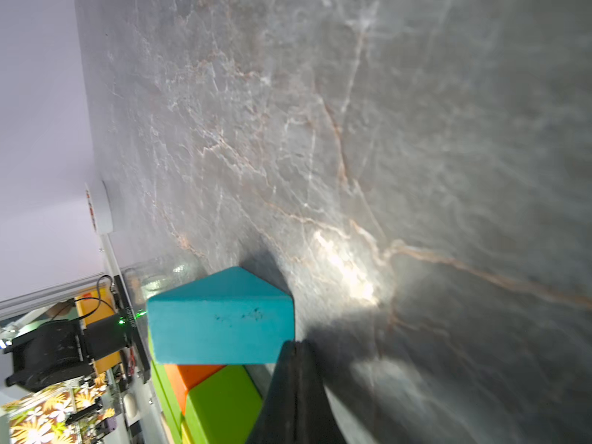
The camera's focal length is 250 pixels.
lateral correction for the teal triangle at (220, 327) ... left 0.028 m
